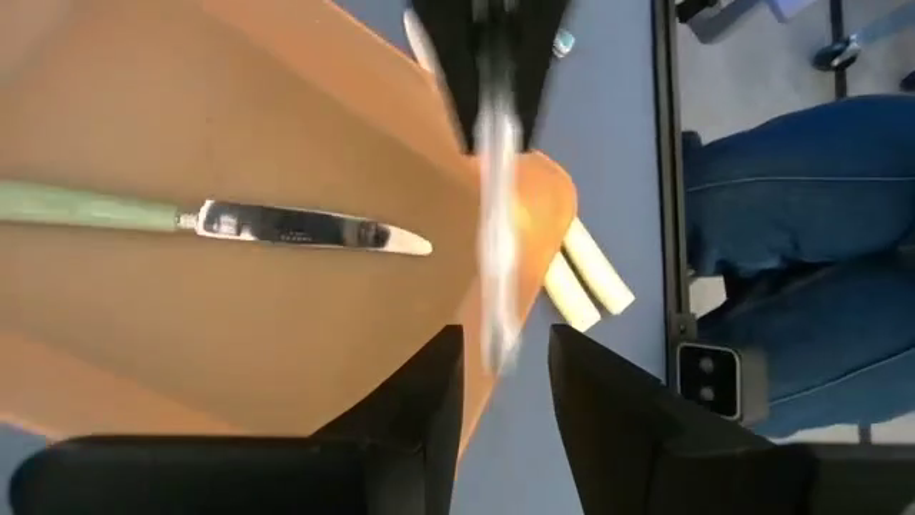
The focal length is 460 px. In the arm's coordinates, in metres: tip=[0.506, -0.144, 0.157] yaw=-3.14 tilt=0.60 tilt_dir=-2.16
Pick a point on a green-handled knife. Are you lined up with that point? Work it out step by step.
Green-handled knife: at (286, 225)
Spot straight below the gripper: (382, 334)
Error right in the image ≈ -0.051 m
Error up in the image ≈ 0.054 m
Image right, in the arm's axes = (cos(yaw), sin(yaw)) = (cos(-3.14), sin(-3.14)) = (-1.000, -0.002)
Image up, in the arm's axes = (-sin(yaw), cos(yaw)) = (0.002, -1.000)
Move = error right × image right + error up × image up = -0.051 × (-1.000, -0.002) + 0.054 × (0.002, -1.000) = (0.051, -0.054) m
Goal = tip + move = (0.506, -0.144) + (0.051, -0.054) = (0.557, -0.198) m
Distance to move = √(0.051² + (-0.054)²) = 0.074 m
Lined up (within 0.02 m)? 0.074 ≥ 0.02, so no
